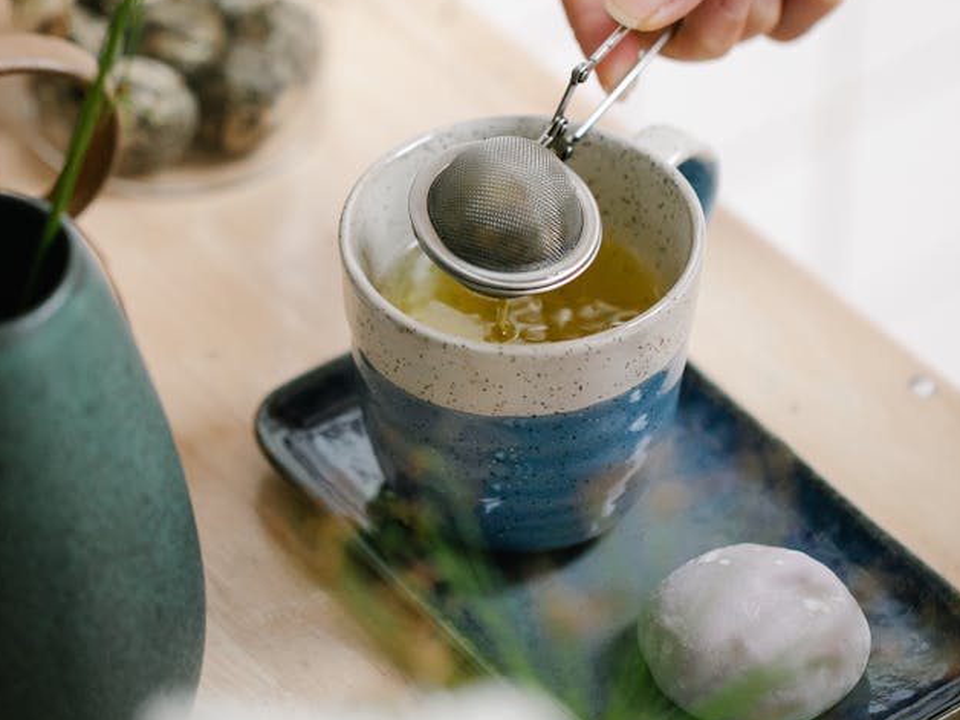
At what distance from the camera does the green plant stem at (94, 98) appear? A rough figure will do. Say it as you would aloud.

Fifty-two centimetres.

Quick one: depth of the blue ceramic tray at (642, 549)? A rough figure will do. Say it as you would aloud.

Sixty-seven centimetres.

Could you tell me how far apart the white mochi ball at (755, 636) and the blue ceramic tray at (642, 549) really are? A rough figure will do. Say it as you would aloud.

Six centimetres.

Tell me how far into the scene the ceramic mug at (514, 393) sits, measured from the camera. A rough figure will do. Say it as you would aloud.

Sixty-one centimetres.

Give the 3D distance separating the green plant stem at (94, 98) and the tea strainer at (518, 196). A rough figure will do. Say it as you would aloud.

Fifteen centimetres.

